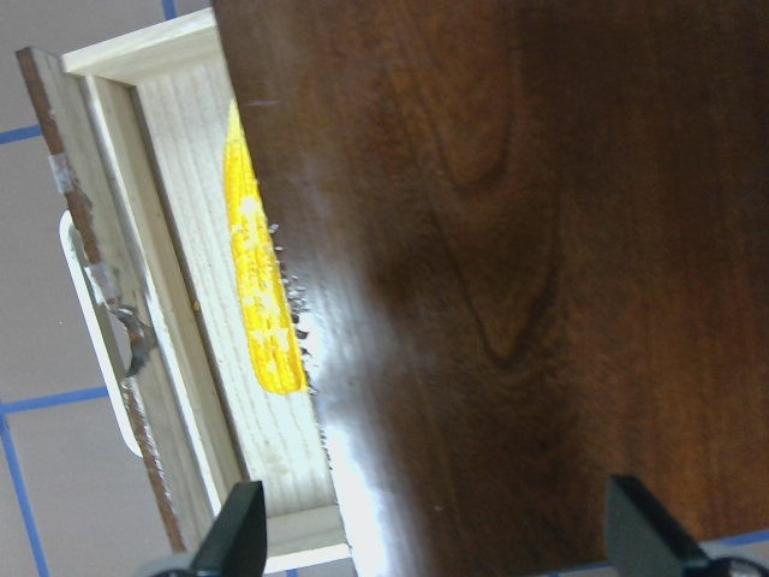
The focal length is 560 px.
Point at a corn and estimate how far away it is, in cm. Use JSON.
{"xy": [273, 348], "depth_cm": 32.4}
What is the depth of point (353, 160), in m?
0.271
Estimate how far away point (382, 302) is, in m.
0.279
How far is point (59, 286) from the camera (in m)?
0.509
